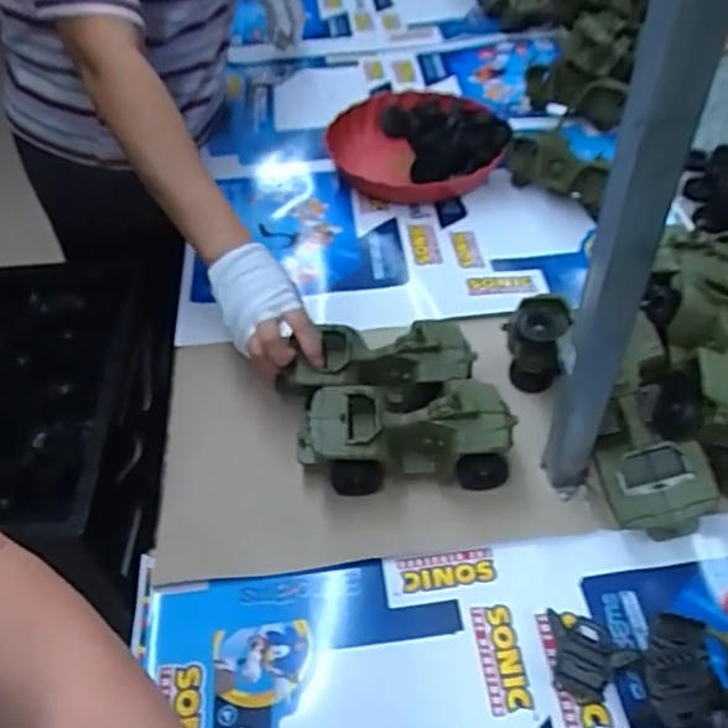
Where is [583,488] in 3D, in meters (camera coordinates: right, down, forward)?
(0.195, 0.111, 0.625)

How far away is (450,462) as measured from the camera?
1.961 ft

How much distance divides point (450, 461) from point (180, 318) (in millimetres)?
373

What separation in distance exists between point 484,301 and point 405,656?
1.285ft

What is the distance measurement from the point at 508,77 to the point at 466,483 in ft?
2.537

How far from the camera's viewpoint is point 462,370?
666mm

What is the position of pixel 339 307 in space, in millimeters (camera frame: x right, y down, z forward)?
(-27, -64, 796)

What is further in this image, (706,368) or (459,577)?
(459,577)

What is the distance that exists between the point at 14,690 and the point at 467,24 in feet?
4.358

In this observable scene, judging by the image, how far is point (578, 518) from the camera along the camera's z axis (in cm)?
60.7

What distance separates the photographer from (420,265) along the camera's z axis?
83.7 cm

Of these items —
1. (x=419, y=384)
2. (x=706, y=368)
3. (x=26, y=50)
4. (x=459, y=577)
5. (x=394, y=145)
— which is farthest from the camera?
(x=394, y=145)

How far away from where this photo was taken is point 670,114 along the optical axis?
0.358 metres

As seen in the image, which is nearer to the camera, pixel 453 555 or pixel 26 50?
pixel 453 555

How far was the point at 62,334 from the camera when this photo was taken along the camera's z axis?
0.929m

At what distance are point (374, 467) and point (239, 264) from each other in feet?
0.762

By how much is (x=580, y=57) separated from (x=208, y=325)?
2.216 ft

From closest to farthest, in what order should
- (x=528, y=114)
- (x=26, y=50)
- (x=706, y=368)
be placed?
(x=706, y=368), (x=26, y=50), (x=528, y=114)

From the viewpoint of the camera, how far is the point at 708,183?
2.974 feet

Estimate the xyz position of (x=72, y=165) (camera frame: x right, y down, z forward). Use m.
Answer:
(-0.380, -0.259, 0.917)

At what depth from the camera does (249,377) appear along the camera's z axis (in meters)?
0.710

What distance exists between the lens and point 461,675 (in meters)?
0.525

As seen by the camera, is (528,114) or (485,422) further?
(528,114)
